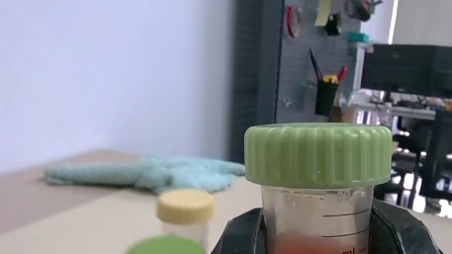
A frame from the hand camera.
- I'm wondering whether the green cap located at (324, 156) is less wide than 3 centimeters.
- Yes
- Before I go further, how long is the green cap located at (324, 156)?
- Best guess, 3.1 centimeters.
